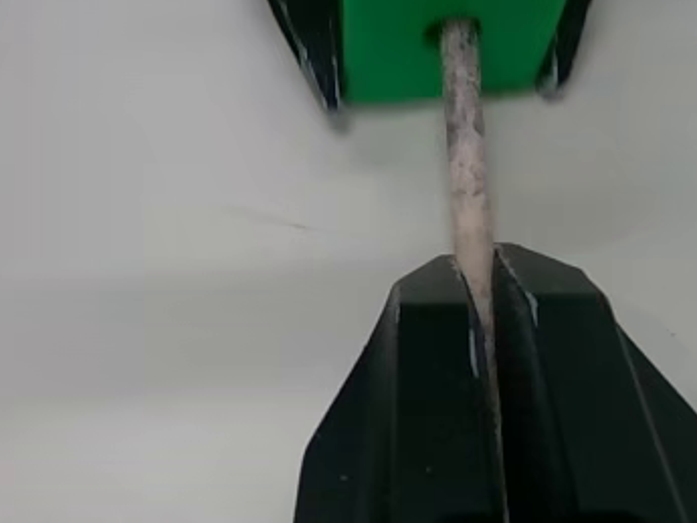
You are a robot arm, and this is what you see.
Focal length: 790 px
depth reading for the surface at 39,257:
4.3 inches.
the surface at 405,29 distance from viewpoint:
4.0 inches.
depth at the surface at 641,174:
4.3 inches.
distance from the surface at 639,219 to the surface at 39,257:
3.2 inches.
depth at the surface at 77,257:
4.3 inches.
distance camera to the surface at 639,219:
4.2 inches.
measured depth of the surface at 635,265:
4.0 inches.
